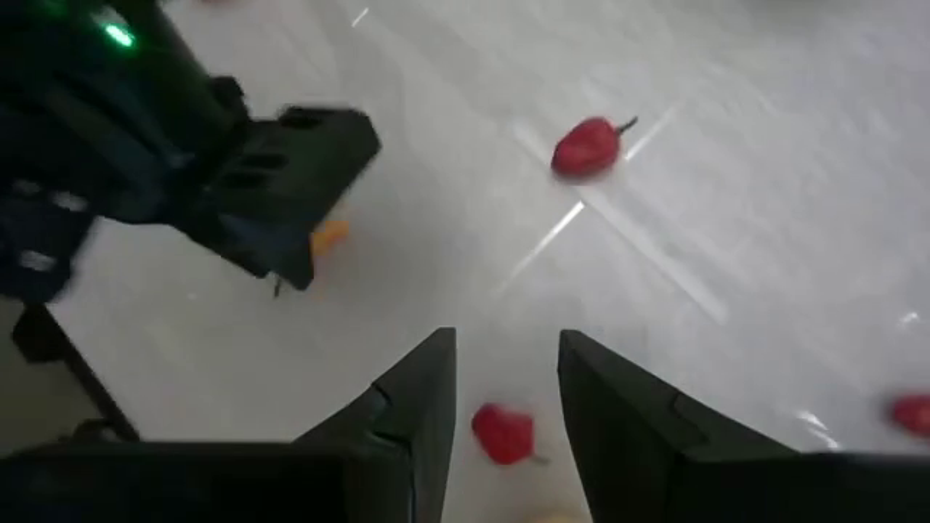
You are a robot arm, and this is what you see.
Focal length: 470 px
- Find the true width of the dark-red berry.
Options: 6 centimeters | 3 centimeters
- 3 centimeters
- Work out how far the dark-red berry is from the camera's viewpoint.
Options: 13 centimeters | 25 centimeters | 91 centimeters | 48 centimeters
- 25 centimeters
